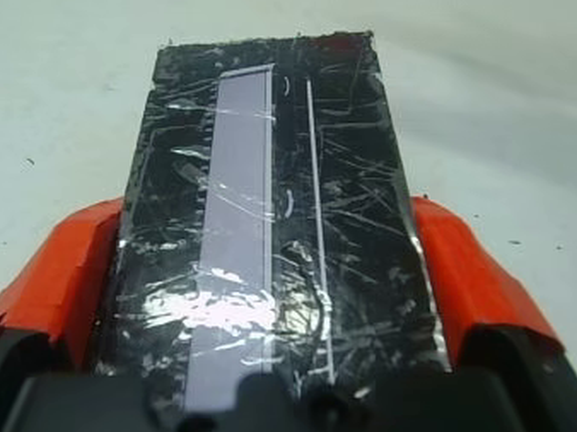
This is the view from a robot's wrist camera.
Q1. In three-dimensional space, how far apart are the spot at [361, 245] and the spot at [437, 26]? Report lengths in centimetres. Tell me briefly.
A1. Close to 23.8 centimetres.

Q2. How far is it from the spot at [171, 176] over to the spot at [449, 4]? Report lengths in centimetres. Tell me briefly.
A2. Around 27.8 centimetres.

Q3. Depth to the spot at [33, 357], please. Report lengths in centimetres. Tell me briefly.
A3. Somewhere near 7.7 centimetres.

Q4. depth from camera for the spot at [151, 275]
Report lengths in centimetres. Answer in a sentence.
A4. I'd say 9.9 centimetres.

Q5. What distance is the spot at [449, 4] from the camera at? Report lengths in centimetres. Tell me briefly.
A5. About 33.4 centimetres.

Q6. How far would I have to move to get from the spot at [151, 275] to the spot at [33, 357] in a straight line? Report lengths in centimetres. Answer in a sentence.
A6. I'd say 2.8 centimetres.

